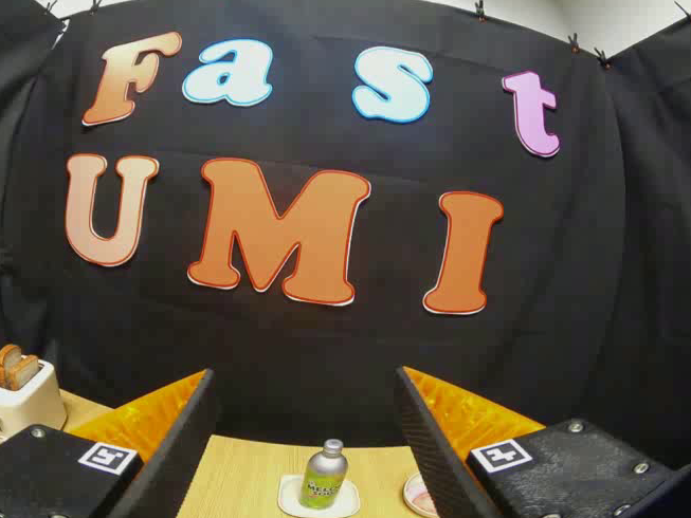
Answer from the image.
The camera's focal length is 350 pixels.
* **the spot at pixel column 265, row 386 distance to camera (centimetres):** 70.5
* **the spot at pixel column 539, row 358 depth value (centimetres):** 73.0
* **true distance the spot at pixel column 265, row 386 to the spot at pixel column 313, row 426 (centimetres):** 16.3
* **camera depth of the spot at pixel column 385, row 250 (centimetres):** 69.4
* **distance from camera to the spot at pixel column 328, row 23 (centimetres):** 66.5
